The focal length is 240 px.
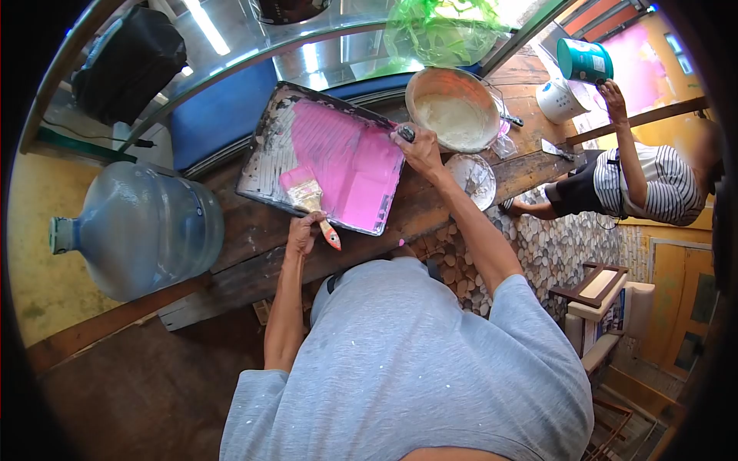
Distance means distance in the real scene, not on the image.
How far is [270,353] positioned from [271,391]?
12.1 cm

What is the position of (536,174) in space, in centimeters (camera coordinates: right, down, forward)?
(58.6, -21.7, 66.6)

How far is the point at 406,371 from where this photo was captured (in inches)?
9.39

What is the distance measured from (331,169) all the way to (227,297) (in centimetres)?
46.0

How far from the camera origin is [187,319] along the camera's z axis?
577 millimetres

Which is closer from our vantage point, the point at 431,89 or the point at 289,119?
the point at 289,119

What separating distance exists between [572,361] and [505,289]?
159 mm

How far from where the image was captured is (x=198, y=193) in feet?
1.49

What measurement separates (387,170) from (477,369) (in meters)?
0.49

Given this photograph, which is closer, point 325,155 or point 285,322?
point 285,322

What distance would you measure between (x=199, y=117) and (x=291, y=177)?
0.38 meters

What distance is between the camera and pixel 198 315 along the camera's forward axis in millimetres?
587

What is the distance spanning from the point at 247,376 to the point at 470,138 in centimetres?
70.6

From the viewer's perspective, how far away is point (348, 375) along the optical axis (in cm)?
22.3

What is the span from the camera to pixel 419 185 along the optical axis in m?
0.64

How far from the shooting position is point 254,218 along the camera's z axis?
0.58 metres

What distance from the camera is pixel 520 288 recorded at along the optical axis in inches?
11.33

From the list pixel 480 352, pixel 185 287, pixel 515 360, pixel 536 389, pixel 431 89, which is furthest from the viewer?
pixel 431 89

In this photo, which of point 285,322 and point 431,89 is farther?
point 431,89

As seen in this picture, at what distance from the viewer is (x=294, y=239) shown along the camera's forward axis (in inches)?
18.37

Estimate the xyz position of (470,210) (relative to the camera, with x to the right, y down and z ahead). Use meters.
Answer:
(0.168, -0.042, 0.370)

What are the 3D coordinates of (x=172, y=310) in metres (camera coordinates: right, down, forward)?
(-0.670, 0.252, 0.561)

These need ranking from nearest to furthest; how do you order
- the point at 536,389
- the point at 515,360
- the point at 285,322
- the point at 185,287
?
the point at 536,389, the point at 515,360, the point at 285,322, the point at 185,287
